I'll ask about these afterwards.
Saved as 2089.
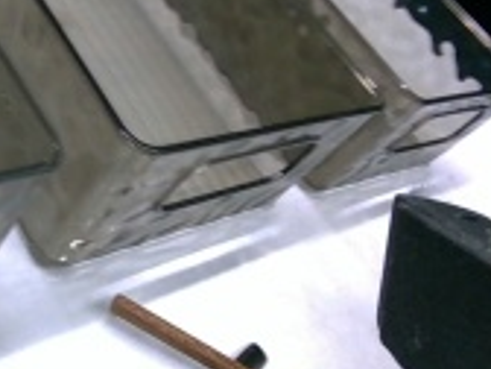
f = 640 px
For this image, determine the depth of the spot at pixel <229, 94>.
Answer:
14.2 in
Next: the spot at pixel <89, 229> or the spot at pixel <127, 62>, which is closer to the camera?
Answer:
the spot at pixel <89, 229>
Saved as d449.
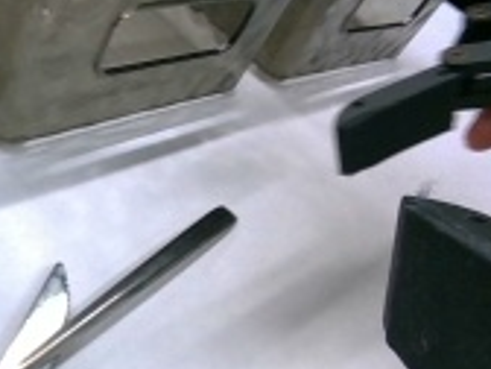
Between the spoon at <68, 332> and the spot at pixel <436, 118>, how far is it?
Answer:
5.3 in
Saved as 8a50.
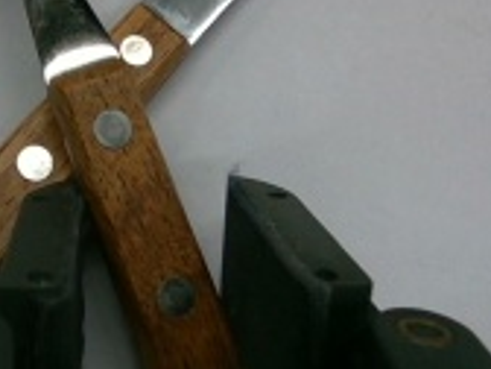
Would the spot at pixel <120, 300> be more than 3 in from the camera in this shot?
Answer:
yes
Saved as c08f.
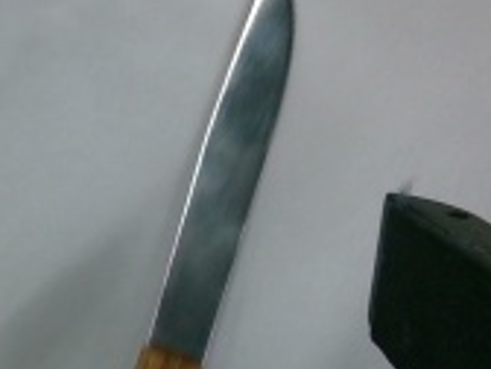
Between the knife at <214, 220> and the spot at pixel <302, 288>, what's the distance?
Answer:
1.0 in
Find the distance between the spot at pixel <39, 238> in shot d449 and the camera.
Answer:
8.2 in
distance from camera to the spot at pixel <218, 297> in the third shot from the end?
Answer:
9.2 in
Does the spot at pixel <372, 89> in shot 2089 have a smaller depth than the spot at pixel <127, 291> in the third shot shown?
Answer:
no
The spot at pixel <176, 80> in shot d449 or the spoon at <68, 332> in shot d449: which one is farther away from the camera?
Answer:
the spot at pixel <176, 80> in shot d449
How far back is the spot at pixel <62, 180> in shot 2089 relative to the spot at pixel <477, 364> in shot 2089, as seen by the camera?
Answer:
4.8 in
